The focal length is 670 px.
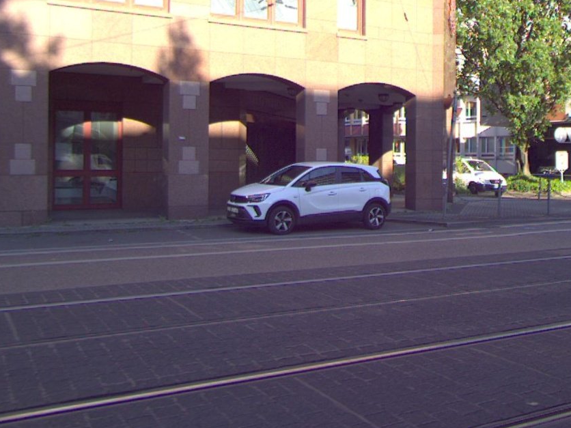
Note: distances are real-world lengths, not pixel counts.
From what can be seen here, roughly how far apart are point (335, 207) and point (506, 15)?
77.0ft

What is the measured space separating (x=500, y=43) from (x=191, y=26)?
23450mm

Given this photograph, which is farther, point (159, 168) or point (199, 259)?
point (159, 168)

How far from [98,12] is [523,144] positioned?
30.3m

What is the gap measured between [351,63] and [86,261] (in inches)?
444

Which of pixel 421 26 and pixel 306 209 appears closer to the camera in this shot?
pixel 306 209

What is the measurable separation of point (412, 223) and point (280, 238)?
472 cm

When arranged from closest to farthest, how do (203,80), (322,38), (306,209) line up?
(306,209)
(203,80)
(322,38)

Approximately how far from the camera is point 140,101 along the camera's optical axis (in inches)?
759

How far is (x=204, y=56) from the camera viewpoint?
16844mm

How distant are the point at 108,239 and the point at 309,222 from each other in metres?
5.04

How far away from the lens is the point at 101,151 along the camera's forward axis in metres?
19.2

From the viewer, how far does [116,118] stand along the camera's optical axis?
760 inches

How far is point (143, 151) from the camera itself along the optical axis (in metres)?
19.5

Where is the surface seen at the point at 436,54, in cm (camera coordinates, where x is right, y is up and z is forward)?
(458, 462, 1970)

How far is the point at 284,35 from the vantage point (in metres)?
17.7

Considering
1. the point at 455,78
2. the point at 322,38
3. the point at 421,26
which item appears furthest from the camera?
the point at 455,78

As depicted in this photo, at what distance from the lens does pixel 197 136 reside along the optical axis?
667 inches

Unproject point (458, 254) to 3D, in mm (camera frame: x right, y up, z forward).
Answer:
(2442, -547, 9347)

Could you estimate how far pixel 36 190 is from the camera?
50.8ft

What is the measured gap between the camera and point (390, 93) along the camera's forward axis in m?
24.3

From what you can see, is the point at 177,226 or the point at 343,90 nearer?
the point at 177,226

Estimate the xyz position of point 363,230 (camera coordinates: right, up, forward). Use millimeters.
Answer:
(1634, -321, 14013)
